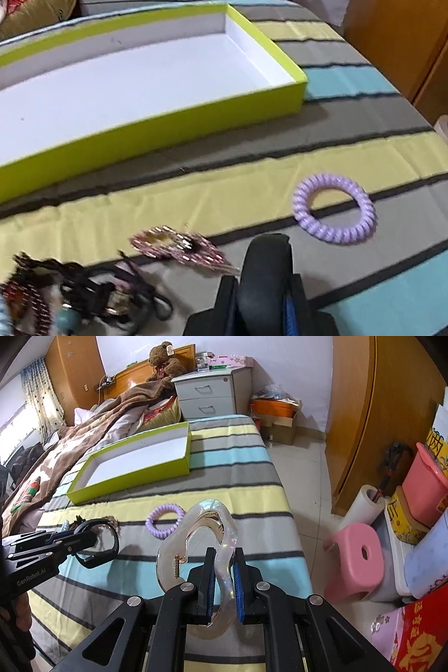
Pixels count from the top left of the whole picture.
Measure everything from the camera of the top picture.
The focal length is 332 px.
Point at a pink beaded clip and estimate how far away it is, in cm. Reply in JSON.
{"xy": [178, 249], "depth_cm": 16.7}
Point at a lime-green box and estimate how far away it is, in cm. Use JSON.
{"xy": [118, 146], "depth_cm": 19.1}
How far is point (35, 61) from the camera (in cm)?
23.5
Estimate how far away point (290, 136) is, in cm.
24.0
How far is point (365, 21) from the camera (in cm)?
106.4
